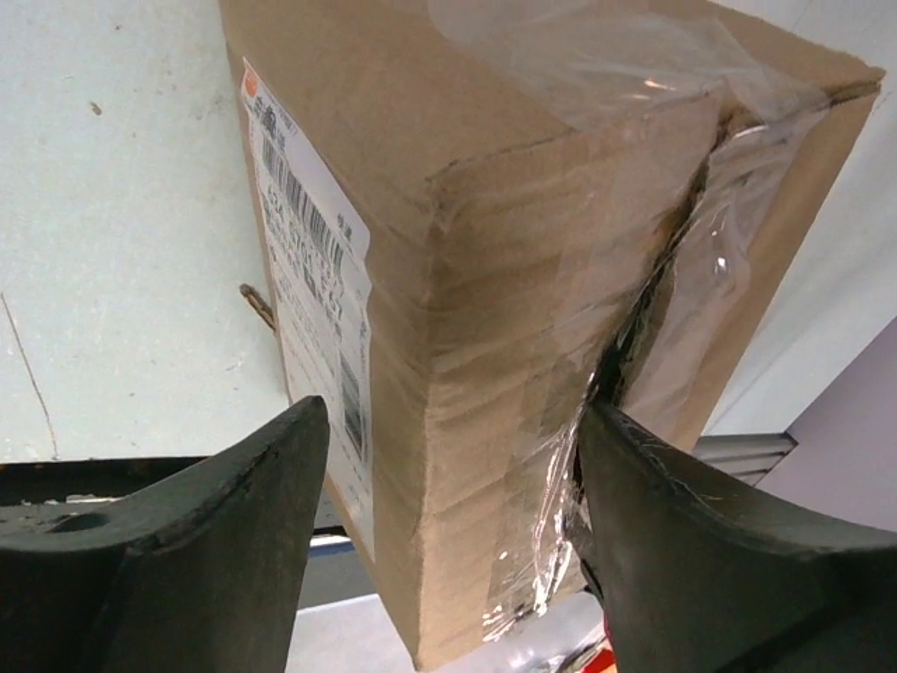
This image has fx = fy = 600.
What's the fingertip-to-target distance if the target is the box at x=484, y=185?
0.080 metres

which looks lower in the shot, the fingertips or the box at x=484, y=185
the fingertips

